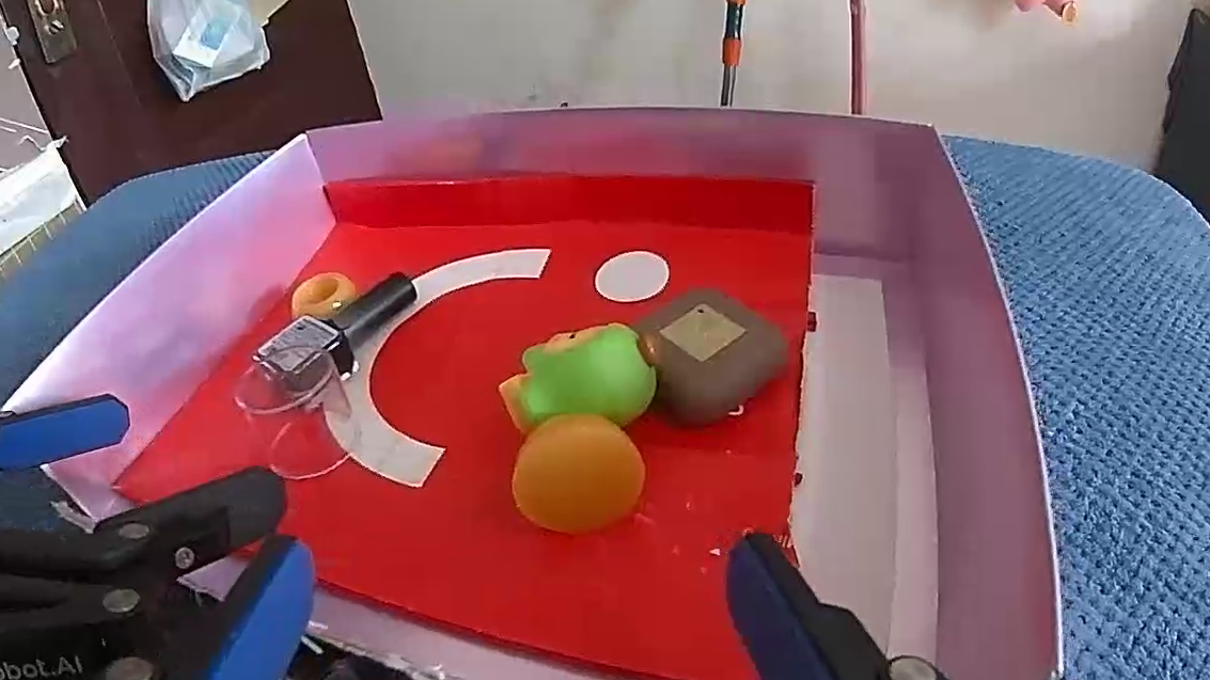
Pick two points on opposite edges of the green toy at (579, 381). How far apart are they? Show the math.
Real size: about 4.4 cm
Edge pixels: (511, 396), (652, 367)
Size in pixels = sqrt((652 - 511)^2 + (396 - 367)^2) = 144 px
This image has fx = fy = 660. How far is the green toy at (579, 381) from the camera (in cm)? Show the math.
Depth = focal length * real size / size in pixels = 660 * 4.4 / 144 = 20.2 cm
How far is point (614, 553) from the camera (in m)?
0.185
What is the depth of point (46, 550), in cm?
10.2
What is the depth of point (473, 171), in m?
0.312
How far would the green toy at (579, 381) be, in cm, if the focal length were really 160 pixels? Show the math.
Depth = focal length * real size / size in pixels = 160 * 4.4 / 144 = 4.9 cm
